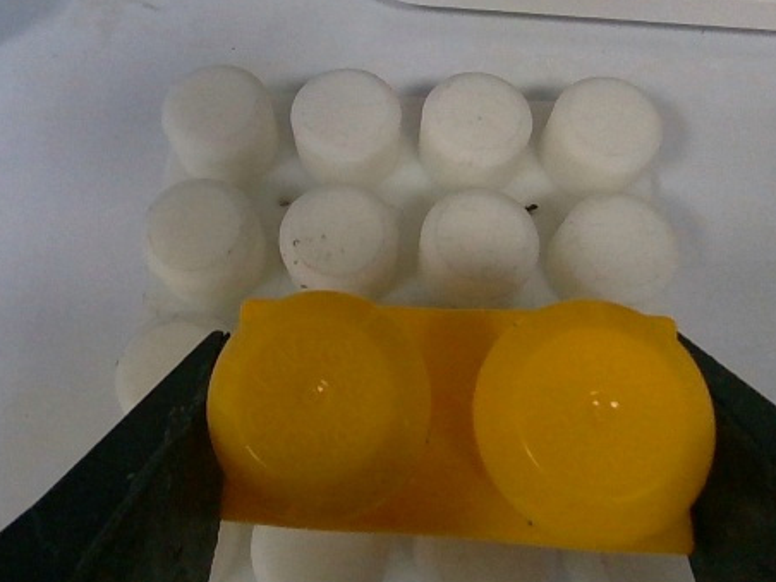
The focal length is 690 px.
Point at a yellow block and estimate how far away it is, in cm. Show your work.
Location: (553, 424)
Endpoints: (208, 399), (713, 433)
Span in the image = sqrt((713 - 208)^2 + (433 - 399)^2) = 506 px
Physical span: about 5.6 cm
Depth = focal length * physical span / span in the image = 690 * 5.6 / 506 = 7.6 cm
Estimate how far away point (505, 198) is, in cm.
16.0
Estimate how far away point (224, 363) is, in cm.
7.9
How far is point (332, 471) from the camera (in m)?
0.074
